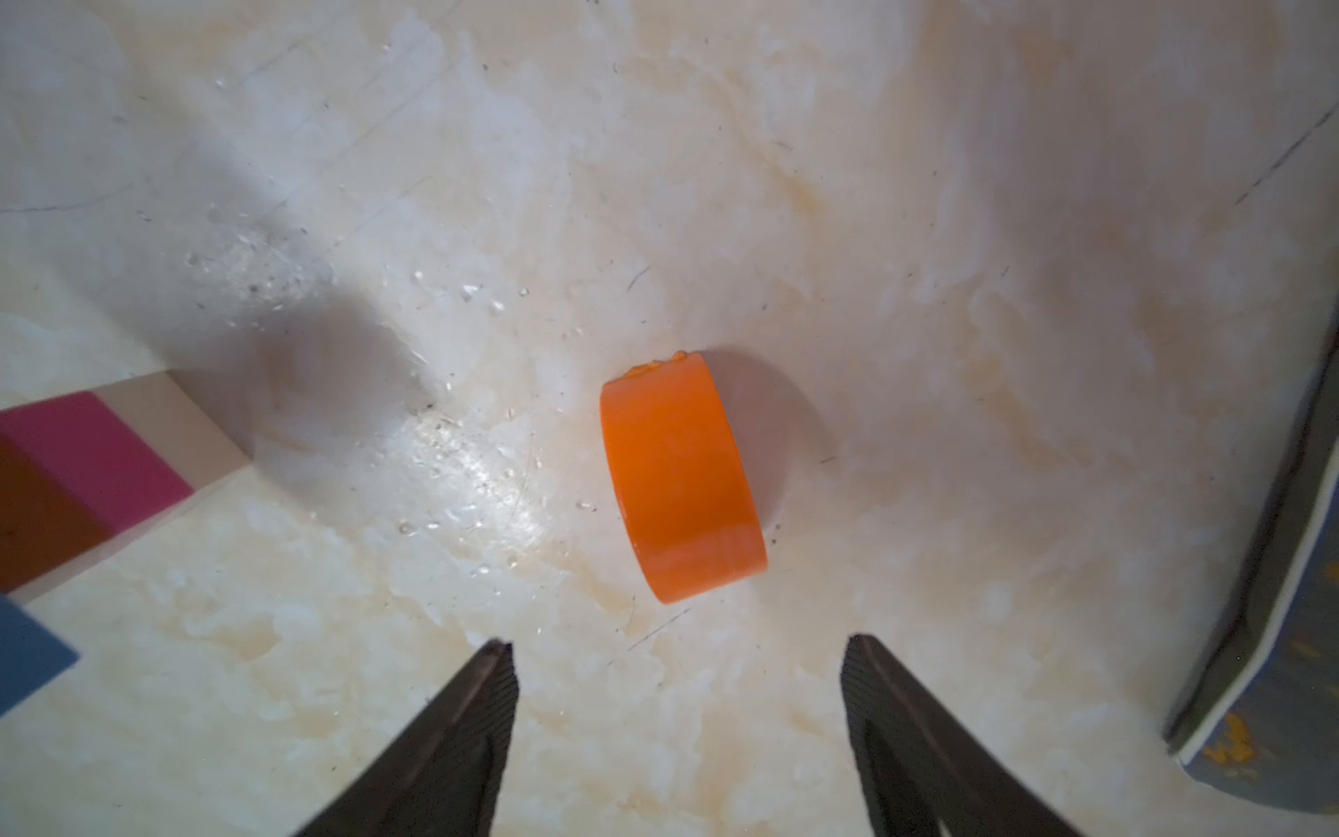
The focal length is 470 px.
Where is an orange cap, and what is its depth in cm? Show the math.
Location: (681, 483)
Edges: (617, 496), (738, 457)
Size in pixels = √((738 − 617)² + (496 − 457)²) = 127 px
True size ≈ 3.1 cm
Distance from the camera = focal length × true size ÷ size in pixels = 470 × 3.1 ÷ 127 = 11.5 cm
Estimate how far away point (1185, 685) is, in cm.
19.6
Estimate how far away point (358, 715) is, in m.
0.167
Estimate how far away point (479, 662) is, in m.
0.085
